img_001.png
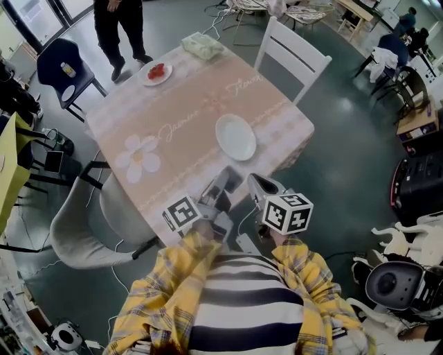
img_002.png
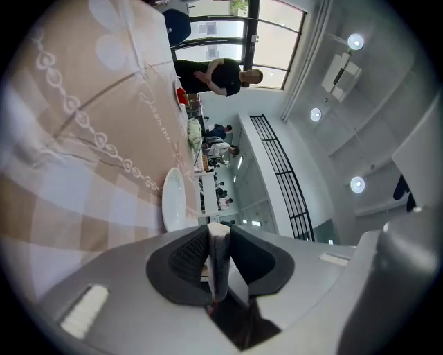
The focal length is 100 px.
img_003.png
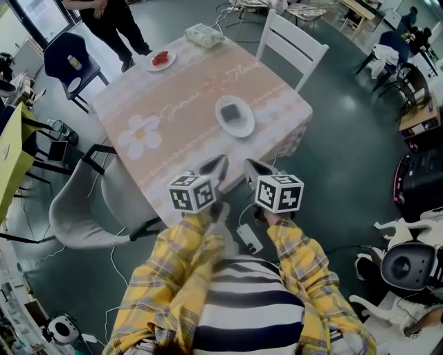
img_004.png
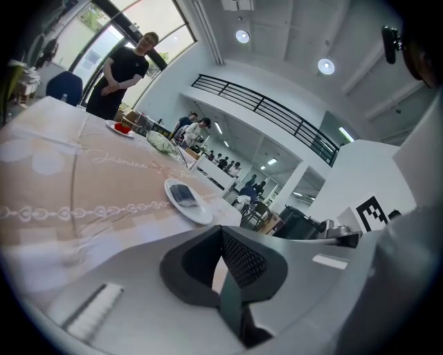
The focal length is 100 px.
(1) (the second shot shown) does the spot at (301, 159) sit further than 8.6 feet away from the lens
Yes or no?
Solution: yes
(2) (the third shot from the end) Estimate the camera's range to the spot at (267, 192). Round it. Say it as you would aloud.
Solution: ten feet
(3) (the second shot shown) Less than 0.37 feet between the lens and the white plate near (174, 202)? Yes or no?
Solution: no
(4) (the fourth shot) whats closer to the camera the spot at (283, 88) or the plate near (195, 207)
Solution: the plate near (195, 207)
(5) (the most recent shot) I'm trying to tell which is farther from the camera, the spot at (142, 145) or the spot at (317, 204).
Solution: the spot at (317, 204)
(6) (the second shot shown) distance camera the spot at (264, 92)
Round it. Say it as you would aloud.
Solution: eleven feet
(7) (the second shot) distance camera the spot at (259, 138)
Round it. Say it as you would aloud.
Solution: thirteen feet
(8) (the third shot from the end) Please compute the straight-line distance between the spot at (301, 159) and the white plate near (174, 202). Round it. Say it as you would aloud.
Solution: fifteen feet
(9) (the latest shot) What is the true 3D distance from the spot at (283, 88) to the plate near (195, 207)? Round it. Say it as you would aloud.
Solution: fifteen feet
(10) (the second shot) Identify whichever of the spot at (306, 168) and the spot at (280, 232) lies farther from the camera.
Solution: the spot at (306, 168)
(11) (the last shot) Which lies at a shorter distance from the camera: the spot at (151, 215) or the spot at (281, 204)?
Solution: the spot at (151, 215)
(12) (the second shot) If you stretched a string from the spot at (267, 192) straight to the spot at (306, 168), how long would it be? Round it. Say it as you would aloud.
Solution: six feet
